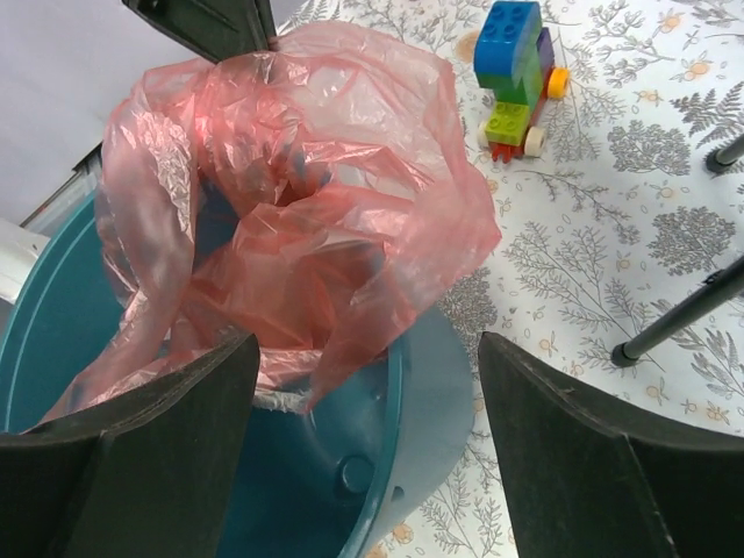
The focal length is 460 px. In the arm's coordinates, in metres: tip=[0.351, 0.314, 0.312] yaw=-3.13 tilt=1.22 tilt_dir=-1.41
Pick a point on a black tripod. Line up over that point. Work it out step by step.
Black tripod: at (724, 284)
Spot straight below the gripper: (385, 350)
Gap right in the picture ~ 0.140 m
Gap up in the picture ~ 0.043 m
Picture right, in the arm's axes = (cos(yaw), sin(yaw)) = (cos(-3.13), sin(-3.13)) = (-1.000, -0.012)
Picture up, in the arm's axes = (-sin(yaw), cos(yaw)) = (0.012, -1.000)
Move = gap right * picture right + gap up * picture up = 0.140 * (-1.000, -0.012) + 0.043 * (0.012, -1.000) = (-0.139, -0.045) m
Goal = tip + move = (0.351, 0.314) + (-0.139, -0.045) = (0.212, 0.269) m
Distance to move = sqrt((-0.139)**2 + (-0.045)**2) = 0.146 m
Lined up before moving (within 0.02 m)? 0.146 >= 0.02, so no
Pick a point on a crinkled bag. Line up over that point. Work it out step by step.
Crinkled bag: at (327, 138)
Spot straight below the gripper: (385, 350)
Gap right in the picture ~ -0.024 m
Gap up in the picture ~ 0.091 m
Picture right, in the arm's axes = (cos(yaw), sin(yaw)) = (cos(-3.13), sin(-3.13)) = (-1.000, -0.012)
Picture up, in the arm's axes = (-sin(yaw), cos(yaw)) = (0.012, -1.000)
Move = gap right * picture right + gap up * picture up = -0.024 * (-1.000, -0.012) + 0.091 * (0.012, -1.000) = (0.025, -0.091) m
Goal = tip + move = (0.351, 0.314) + (0.025, -0.091) = (0.376, 0.223) m
Distance to move = sqrt(0.025**2 + (-0.091)**2) = 0.094 m
Lined up before moving (within 0.02 m)? 0.094 >= 0.02, so no
